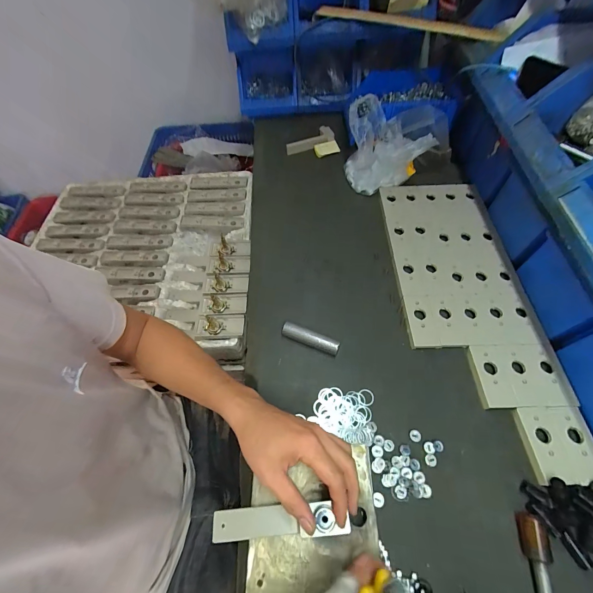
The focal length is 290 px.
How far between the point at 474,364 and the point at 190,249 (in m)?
0.613

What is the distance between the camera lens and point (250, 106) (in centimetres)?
78.6

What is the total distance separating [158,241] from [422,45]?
84.3cm

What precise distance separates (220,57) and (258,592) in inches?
39.14

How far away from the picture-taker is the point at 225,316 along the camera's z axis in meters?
0.566

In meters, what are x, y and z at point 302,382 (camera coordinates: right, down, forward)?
(0.009, 0.132, 0.446)

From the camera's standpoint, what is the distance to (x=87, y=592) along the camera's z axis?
272mm

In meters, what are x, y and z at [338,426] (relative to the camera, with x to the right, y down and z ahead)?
(0.060, 0.185, 0.412)

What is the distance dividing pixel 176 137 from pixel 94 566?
134.7 cm

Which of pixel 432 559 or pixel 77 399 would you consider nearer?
pixel 77 399

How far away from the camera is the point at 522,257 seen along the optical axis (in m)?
0.517

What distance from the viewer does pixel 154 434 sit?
424 mm

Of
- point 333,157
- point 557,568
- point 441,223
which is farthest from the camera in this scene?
point 333,157

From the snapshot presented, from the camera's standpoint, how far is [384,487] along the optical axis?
37.3 centimetres

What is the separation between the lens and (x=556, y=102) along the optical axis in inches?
17.01

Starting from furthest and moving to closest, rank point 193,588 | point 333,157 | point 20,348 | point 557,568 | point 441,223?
point 333,157 → point 441,223 → point 193,588 → point 557,568 → point 20,348

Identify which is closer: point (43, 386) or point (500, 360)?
point (43, 386)

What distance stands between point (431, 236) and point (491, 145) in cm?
22.3

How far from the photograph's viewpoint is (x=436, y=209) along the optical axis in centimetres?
61.9

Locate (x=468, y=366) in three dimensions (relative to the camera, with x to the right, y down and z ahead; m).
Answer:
(0.267, 0.108, 0.451)

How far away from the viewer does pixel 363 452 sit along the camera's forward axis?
1.240ft

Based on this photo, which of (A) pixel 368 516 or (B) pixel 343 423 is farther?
(B) pixel 343 423

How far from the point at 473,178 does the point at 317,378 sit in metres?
0.572
